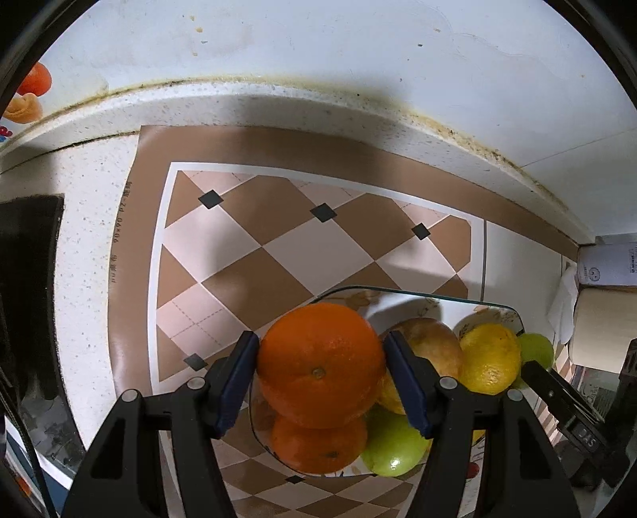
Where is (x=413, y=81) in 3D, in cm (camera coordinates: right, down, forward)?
(5.8, -11.9, 11.1)

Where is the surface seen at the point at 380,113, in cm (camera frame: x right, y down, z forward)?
(4.2, -10.9, 14.1)

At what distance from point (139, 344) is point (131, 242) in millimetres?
80

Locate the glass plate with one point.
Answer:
[398,293]

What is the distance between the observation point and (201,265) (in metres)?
0.159

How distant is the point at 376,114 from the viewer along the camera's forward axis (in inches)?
5.54

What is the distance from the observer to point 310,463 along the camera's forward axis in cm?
11.1

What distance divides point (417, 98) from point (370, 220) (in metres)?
0.100

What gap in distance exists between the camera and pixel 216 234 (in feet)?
0.528

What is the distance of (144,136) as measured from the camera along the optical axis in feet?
0.474

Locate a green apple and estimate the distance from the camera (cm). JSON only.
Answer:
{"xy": [391, 448], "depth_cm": 12.6}

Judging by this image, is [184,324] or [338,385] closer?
[338,385]

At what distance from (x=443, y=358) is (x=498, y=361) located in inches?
2.50

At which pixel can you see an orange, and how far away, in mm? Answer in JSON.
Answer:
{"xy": [321, 365], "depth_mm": 90}

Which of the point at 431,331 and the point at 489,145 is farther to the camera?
the point at 489,145

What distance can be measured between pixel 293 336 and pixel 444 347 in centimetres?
9.1

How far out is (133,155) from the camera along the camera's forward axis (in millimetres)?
145

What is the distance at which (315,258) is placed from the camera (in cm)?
17.5

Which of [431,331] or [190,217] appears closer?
[431,331]

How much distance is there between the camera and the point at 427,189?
19.4 centimetres
